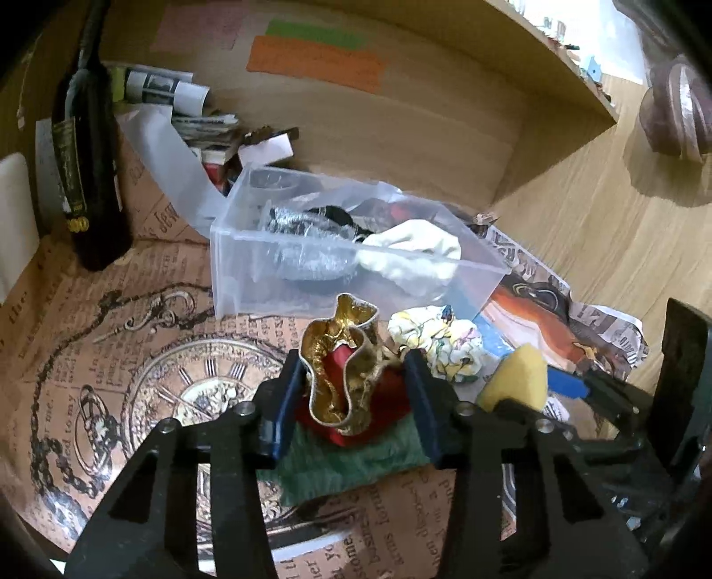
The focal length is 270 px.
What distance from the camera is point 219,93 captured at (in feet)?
0.98

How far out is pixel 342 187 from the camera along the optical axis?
0.31 meters

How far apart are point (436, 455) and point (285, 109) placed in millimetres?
447

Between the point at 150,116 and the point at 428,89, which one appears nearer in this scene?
the point at 150,116

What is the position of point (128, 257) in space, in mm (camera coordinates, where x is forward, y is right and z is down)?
(208, -233, -31)

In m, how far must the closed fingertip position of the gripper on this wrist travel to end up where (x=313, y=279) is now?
0.08

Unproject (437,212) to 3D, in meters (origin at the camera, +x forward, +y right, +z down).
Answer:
(0.354, 0.111, -0.103)

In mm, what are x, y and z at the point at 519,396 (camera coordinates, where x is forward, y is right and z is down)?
(129, 95, 63)

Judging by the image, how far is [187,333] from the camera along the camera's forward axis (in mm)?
172

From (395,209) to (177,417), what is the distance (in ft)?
1.09

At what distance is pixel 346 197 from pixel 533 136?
0.41 meters

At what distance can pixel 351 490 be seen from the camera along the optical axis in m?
0.12

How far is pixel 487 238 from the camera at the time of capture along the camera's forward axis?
1.779 feet

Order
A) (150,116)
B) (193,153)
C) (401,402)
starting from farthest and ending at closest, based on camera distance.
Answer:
(193,153) → (150,116) → (401,402)

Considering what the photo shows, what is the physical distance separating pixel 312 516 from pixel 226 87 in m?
0.49

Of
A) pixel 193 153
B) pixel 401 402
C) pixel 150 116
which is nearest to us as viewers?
pixel 401 402

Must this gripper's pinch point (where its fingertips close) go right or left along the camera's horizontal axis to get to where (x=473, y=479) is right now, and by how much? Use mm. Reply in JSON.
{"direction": "right", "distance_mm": 28}

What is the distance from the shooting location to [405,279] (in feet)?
0.70

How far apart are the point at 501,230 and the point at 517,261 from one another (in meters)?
0.08

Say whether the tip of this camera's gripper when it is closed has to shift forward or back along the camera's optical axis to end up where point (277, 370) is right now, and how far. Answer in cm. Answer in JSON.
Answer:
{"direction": "forward", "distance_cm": 4.1}

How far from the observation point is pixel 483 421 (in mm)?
70

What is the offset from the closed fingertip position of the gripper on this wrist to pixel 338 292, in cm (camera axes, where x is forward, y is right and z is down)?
(7.7, -1.3, -3.1)

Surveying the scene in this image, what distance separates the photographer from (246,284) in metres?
0.18

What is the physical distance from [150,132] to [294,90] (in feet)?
0.75

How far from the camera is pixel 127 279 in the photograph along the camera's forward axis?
188 millimetres

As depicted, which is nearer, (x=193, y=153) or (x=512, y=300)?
(x=193, y=153)

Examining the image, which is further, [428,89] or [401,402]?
[428,89]
